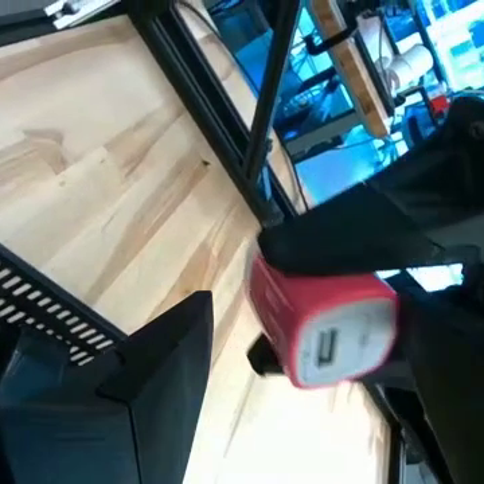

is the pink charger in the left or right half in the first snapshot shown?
right

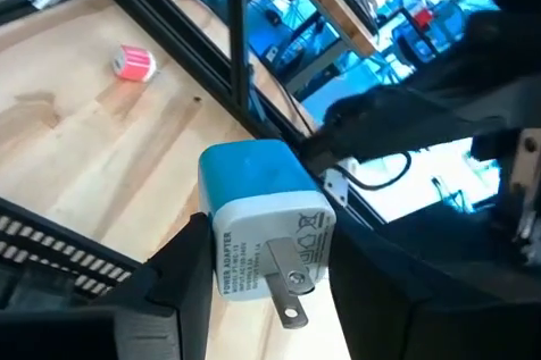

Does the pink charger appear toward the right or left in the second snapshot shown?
left

